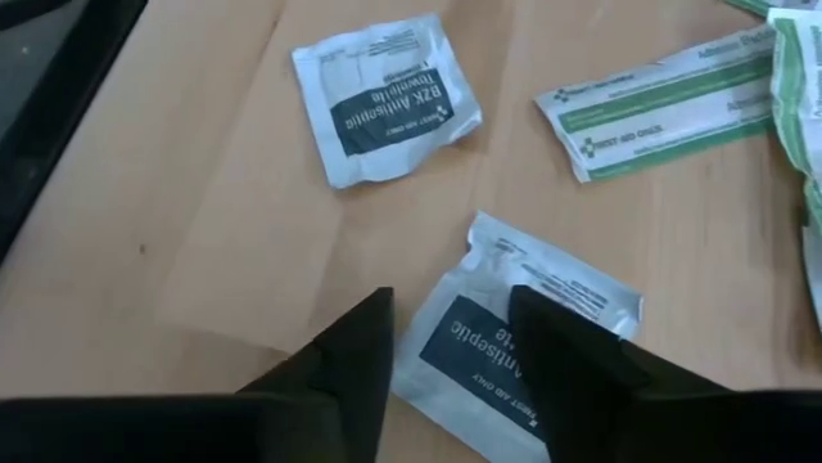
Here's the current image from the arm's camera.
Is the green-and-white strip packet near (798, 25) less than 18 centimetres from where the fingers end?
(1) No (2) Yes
2
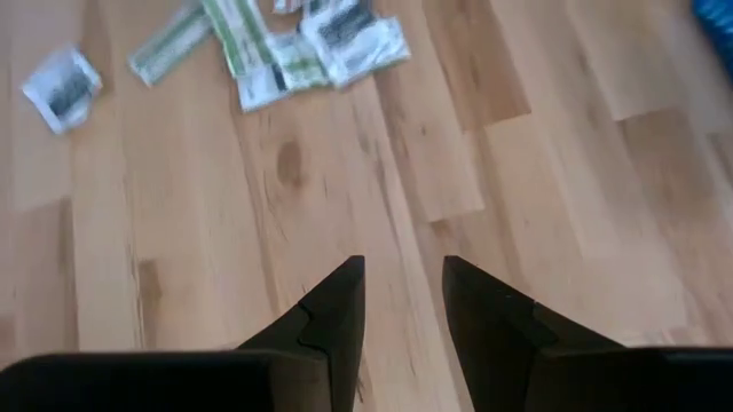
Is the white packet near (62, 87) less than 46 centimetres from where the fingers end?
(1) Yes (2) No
1
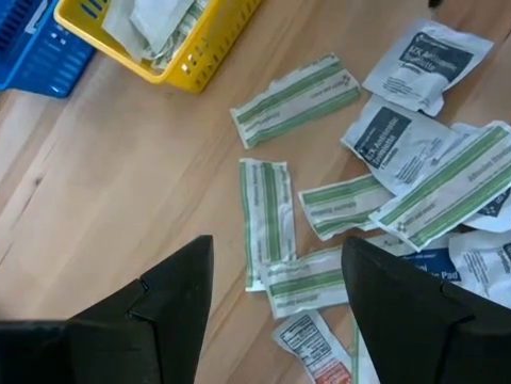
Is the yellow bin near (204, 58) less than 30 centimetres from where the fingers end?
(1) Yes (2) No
1
